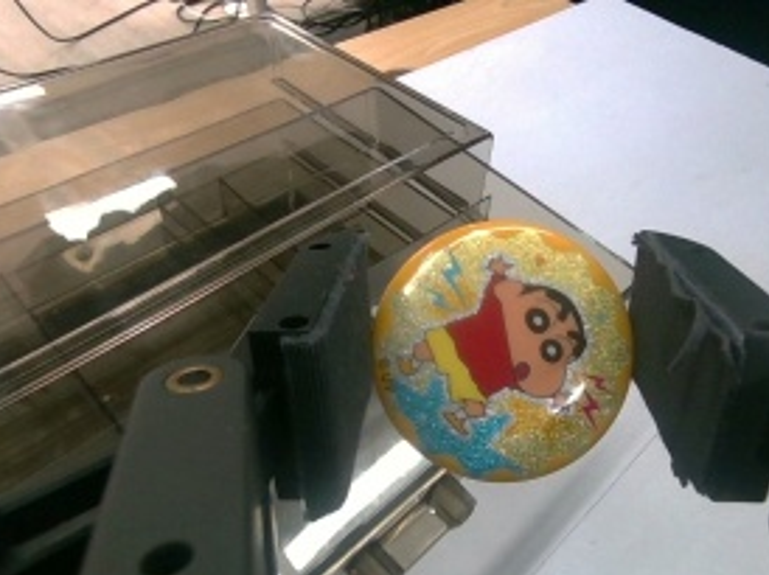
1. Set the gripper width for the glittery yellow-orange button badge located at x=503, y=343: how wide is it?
3.9 centimetres
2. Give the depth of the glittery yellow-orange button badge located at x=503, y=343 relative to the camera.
9.2 centimetres
